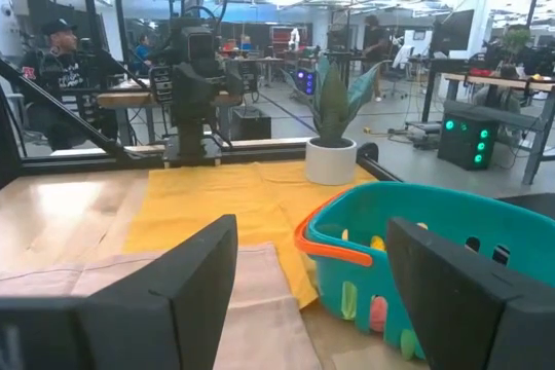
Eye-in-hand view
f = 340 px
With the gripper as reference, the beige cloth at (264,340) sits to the left.
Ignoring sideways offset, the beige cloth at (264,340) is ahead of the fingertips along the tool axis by 13.0 cm.
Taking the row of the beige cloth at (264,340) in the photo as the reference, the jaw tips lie above it.
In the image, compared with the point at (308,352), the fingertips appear higher.
